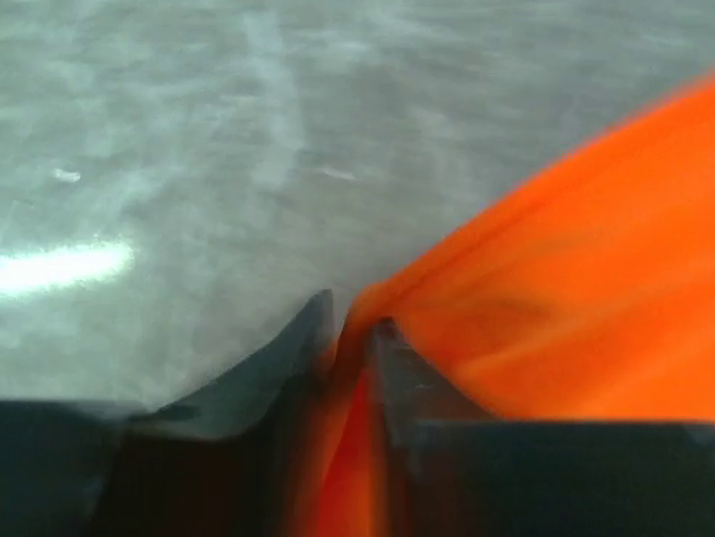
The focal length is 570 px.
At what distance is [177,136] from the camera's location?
1.226ft

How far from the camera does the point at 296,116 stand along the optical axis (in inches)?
15.76

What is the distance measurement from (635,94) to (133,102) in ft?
1.393

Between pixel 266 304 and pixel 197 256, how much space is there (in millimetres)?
55

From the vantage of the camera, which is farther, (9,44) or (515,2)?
(515,2)

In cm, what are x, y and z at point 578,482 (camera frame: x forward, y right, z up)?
(3.2, 1.2, -1.2)

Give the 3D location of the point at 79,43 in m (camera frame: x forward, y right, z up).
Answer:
(0.356, -0.176, 0.143)

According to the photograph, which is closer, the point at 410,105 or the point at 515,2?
the point at 410,105

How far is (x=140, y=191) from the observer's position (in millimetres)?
365

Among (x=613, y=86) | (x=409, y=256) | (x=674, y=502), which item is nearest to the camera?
(x=674, y=502)

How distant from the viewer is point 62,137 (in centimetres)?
35.1

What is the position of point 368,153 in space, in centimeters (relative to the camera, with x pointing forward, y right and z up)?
(41.7, 0.8, 8.4)

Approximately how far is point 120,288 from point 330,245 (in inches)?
5.50

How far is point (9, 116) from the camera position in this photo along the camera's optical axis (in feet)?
1.123

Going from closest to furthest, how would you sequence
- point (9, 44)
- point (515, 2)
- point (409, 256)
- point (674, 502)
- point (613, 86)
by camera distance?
point (674, 502), point (9, 44), point (409, 256), point (515, 2), point (613, 86)

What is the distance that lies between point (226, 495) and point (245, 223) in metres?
0.324

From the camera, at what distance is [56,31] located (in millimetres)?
352

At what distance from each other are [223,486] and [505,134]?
1.413 ft

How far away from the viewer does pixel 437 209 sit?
1.422 feet

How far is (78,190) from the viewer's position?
35.4cm

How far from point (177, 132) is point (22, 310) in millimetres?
143

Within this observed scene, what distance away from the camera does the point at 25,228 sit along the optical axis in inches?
13.52
